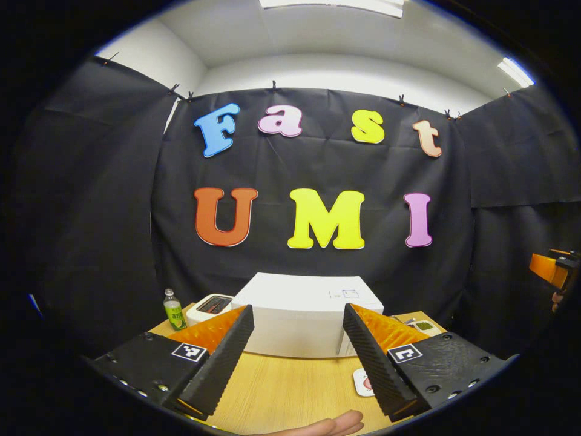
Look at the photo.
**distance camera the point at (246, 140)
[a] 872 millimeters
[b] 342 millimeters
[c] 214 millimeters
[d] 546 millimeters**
[a]

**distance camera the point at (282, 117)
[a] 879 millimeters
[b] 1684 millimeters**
[a]

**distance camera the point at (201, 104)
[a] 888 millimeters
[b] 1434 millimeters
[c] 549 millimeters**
[a]

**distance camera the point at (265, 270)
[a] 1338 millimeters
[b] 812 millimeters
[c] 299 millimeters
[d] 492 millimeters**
[b]

